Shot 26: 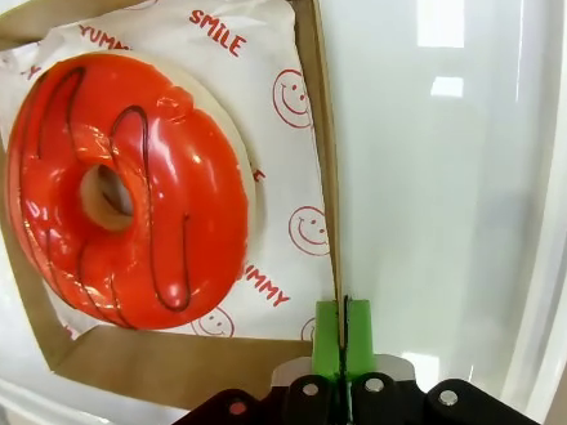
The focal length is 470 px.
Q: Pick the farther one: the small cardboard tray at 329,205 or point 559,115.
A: the small cardboard tray at 329,205
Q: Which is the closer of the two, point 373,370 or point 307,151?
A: point 373,370
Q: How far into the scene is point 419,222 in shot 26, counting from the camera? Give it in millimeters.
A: 146 millimeters
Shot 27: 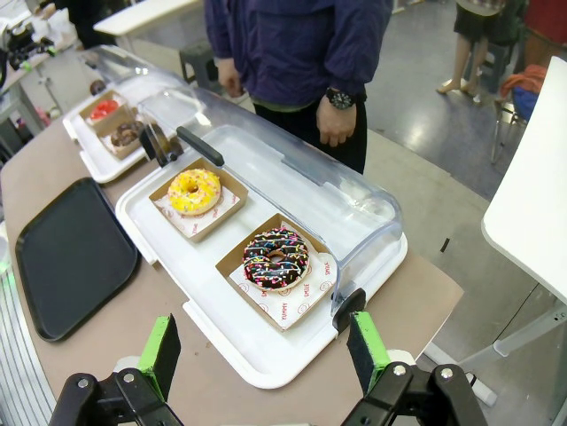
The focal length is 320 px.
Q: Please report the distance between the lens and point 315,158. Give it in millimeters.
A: 379 millimeters
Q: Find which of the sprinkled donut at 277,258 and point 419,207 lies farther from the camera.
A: point 419,207
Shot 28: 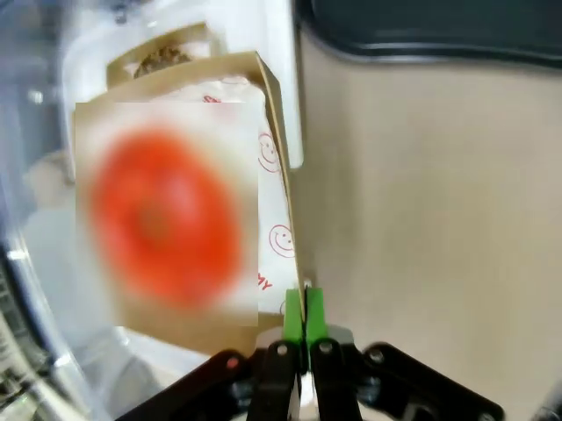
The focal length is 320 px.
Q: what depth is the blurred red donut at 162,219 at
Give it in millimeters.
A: 145 millimeters
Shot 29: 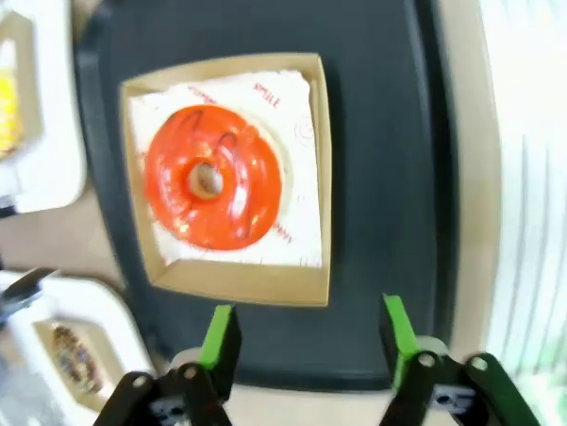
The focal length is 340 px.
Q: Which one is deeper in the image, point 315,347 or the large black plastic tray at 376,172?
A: point 315,347
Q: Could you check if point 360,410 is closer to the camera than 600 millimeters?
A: yes
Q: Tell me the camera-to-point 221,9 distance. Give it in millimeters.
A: 199 millimeters
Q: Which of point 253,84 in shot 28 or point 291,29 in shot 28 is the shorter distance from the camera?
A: point 253,84 in shot 28
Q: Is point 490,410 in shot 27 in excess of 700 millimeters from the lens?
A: yes
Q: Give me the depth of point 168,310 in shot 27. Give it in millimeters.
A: 452 millimeters
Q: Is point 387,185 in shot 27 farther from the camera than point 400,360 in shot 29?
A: yes
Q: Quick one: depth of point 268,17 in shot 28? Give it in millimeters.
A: 217 millimeters
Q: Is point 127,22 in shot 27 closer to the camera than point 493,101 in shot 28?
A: no
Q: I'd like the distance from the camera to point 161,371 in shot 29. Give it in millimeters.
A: 313 millimeters
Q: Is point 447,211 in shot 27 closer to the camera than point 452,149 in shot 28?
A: no
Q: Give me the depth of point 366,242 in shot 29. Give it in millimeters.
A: 219 millimeters
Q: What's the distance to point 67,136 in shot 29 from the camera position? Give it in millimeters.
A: 259 millimeters
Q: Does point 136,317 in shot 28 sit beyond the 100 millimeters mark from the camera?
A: yes
